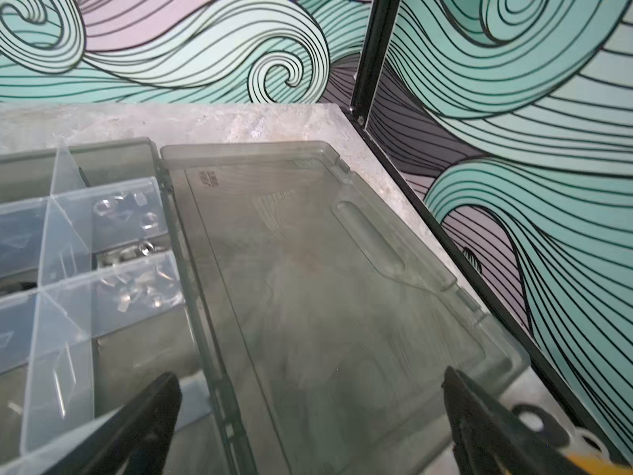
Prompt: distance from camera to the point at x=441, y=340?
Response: The camera is 21.7 cm from the point at x=441, y=340.

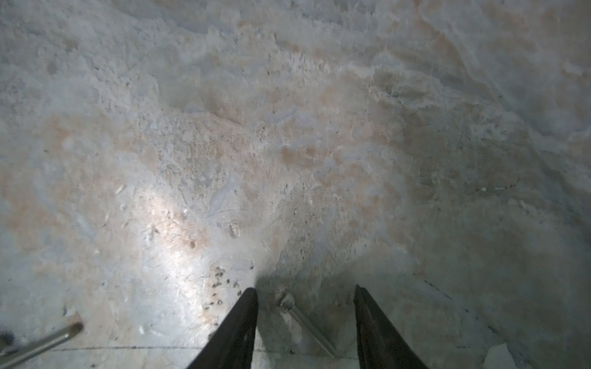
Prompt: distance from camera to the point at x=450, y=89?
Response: The camera is 10.6 cm from the point at x=450, y=89.

